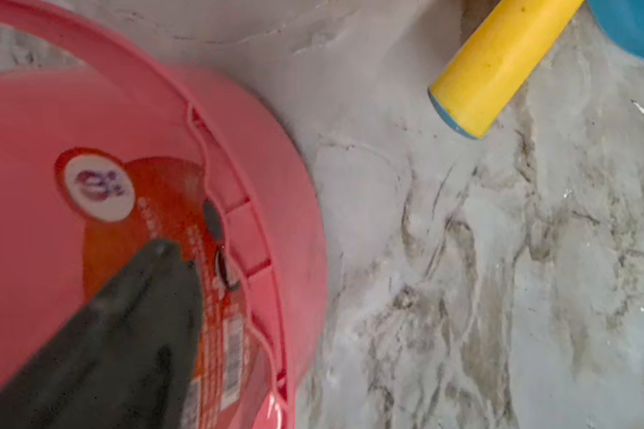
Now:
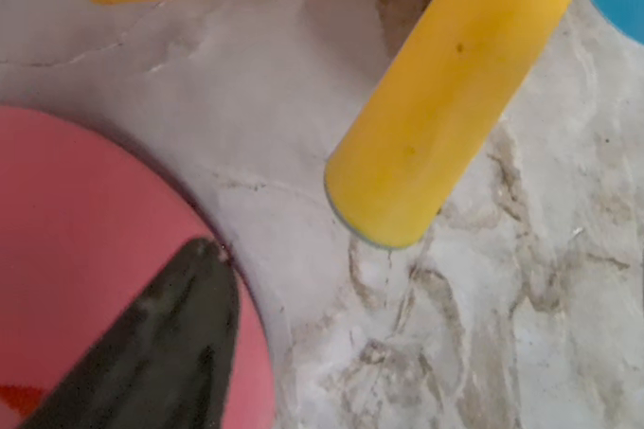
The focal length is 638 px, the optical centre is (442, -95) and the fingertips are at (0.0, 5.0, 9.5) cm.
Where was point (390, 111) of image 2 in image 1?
[479, 43]
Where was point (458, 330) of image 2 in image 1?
[473, 277]
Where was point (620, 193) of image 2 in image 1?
[598, 164]
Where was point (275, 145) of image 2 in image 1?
[369, 114]
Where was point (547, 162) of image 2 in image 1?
[553, 137]
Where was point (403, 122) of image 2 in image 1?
[486, 49]
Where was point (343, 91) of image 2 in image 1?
[427, 76]
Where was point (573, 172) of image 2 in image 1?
[569, 146]
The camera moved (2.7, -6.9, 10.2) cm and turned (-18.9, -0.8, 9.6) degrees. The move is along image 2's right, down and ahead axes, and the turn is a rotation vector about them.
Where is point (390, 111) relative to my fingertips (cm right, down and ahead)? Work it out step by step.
Same point in image 1: (479, 43)
Lens distortion: small
Corrected for the turn = (479, 43) rotated by (18.9, 0.8, -9.6) degrees = (492, -178)
Shift in y = -178 - 111 = -289 px
Pixels from centre = -178 - (-95) = -83 px
Depth = (focal length · move down - pixels from centre · move ahead) / shift = (638 · (-6.9) - (-83) · 10.2) / (-289) = (-4402.2 - (-846.6)) / (-289) = -3555.6 / (-289) = 12.3 cm
Right of the camera ≈ -1.0 cm
Down from the camera ≈ 3.7 cm
Offset = (right, down, depth) - fingertips = (-1.0, 3.7, 12.3) - (0.0, 5.0, 9.5) = (-1.0, -1.3, 2.8) cm
If I closed now, would that point be between the fingertips? no
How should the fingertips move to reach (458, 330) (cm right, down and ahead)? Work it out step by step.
Same point in image 1: (473, 277)
Lens distortion: small
Corrected for the turn = (473, 277) rotated by (18.9, 0.8, -9.6) degrees = (516, 25)
Shift in y = 25 - 330 = -305 px
Pixels from centre = 25 - (-95) = 120 px
Depth = (focal length · move down - pixels from centre · move ahead) / shift = (638 · (-6.9) - 120 · 10.2) / (-305) = (-4402.2 - 1224) / (-305) = -5626.2 / (-305) = 18.4 cm
Right of the camera ≈ 0.5 cm
Down from the camera ≈ 11.5 cm
Offset = (right, down, depth) - fingertips = (0.5, 11.5, 18.4) - (0.0, 5.0, 9.5) = (0.5, 6.5, 8.9) cm
If I closed now, would that point be between the fingertips? no
